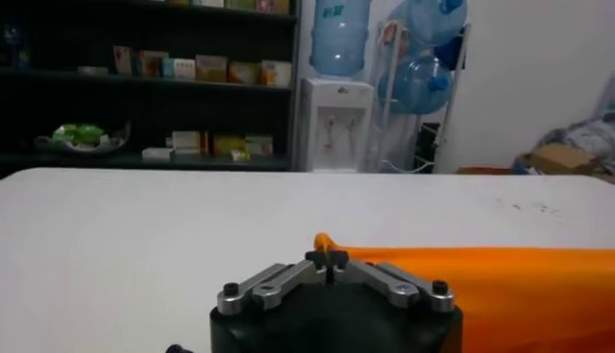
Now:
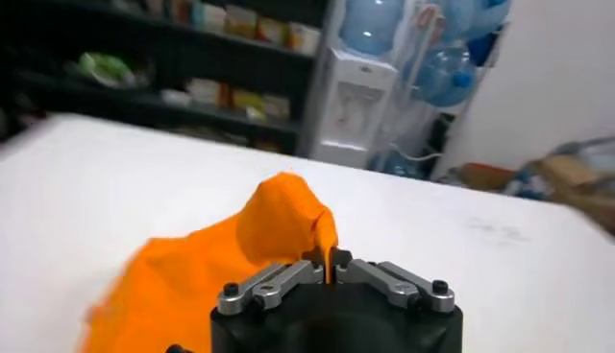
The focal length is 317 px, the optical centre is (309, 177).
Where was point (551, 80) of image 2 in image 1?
[520, 74]
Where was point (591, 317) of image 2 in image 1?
out of view
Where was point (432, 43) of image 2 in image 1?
[401, 56]
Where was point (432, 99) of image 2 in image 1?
[413, 108]
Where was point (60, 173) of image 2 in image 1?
[12, 225]
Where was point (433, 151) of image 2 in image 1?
[425, 161]
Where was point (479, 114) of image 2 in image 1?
[461, 118]
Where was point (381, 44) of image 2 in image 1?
[353, 64]
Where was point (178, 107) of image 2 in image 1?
[159, 162]
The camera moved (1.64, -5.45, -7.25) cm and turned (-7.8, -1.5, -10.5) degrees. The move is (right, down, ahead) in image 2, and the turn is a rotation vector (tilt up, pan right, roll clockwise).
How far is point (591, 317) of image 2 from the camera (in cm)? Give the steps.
Match in image 1: out of view, so can't triangulate
Depth by eye ≈ 48.9 cm
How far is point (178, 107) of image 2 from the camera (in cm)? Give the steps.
Match in image 1: (159, 162)
Lens distortion: small
Without the rotation = (159, 162) rotated by (7.8, 1.5, 10.5) degrees = (175, 92)
Shift in y = 92 - 107 = -15 px
Pixels from centre = 92 - 177 = -85 px
Depth = (focal length * move down - pixels from centre * move ahead) / shift = (317 * (-5.45) - (-85) * (-7.25)) / (-15) = (-1727.65 - 616.25) / (-15) = -2343.9 / (-15) = 156.3 cm
